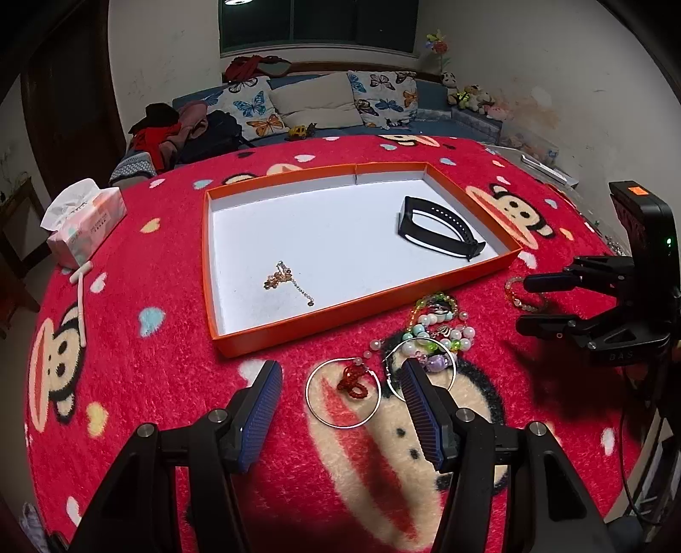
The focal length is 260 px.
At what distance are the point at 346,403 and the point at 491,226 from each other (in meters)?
0.253

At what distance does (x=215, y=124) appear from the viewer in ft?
3.513

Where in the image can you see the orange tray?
[272,335]

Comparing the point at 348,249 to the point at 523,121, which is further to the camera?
the point at 523,121

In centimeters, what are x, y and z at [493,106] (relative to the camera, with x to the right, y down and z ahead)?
(126.1, -157.5, 147.1)

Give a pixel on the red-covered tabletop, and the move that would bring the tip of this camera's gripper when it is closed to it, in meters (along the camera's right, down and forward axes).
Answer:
(149, 362), offset (-0.153, 0.018, 0.032)

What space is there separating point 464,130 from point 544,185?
5.964ft

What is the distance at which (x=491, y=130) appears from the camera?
1.489 meters

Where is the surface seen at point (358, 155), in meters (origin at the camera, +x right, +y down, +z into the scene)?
(0.028, -0.231, 0.386)

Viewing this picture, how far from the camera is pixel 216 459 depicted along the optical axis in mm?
56

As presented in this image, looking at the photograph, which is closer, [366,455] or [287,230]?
[366,455]

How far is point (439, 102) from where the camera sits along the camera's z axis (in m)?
1.717

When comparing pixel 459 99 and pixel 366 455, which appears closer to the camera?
pixel 366 455

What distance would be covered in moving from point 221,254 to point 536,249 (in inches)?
15.21

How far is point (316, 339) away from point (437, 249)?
157mm

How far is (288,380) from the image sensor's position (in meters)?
0.166

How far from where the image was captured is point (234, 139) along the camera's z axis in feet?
3.497

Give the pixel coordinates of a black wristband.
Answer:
[440,227]

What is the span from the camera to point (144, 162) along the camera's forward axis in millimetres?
817

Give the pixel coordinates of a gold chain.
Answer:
(286, 277)

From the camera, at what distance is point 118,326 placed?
0.584ft
